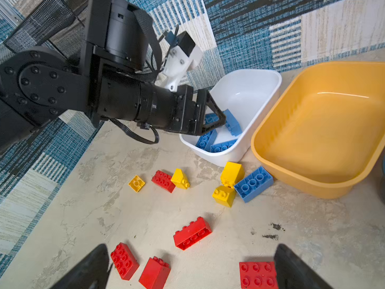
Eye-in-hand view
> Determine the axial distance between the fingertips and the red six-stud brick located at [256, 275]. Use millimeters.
89mm.
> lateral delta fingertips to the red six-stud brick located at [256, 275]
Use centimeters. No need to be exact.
9cm right.
